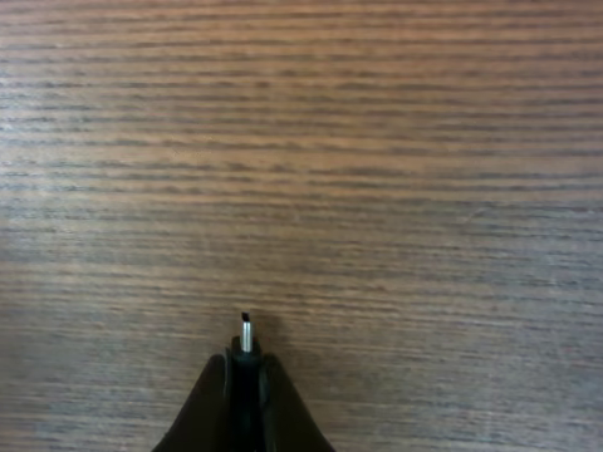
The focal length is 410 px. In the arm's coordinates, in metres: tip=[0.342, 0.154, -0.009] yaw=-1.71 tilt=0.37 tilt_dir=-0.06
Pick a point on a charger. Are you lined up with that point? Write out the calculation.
Charger: at (244, 338)
Going straight down, the gripper lands at: (245, 366)
Offset right in the picture: about 0.000 m
Offset up in the picture: about 0.009 m
Picture right, in the arm's axes = (cos(yaw), sin(yaw)) = (cos(-1.71), sin(-1.71)) = (-0.139, -0.990)
Picture up, in the arm's axes = (-sin(yaw), cos(yaw)) = (0.990, -0.139)
Move = offset right * picture right + offset up * picture up = 0.000 * (-0.139, -0.990) + 0.009 * (0.990, -0.139) = (0.009, -0.001) m
Target = tip + move = (0.342, 0.154) + (0.009, -0.001) = (0.351, 0.153) m
Distance to move = sqrt(0.009^2 + (-0.001)^2) = 0.009 m
Lined up (within 0.02 m)? 0.009 < 0.02, so yes
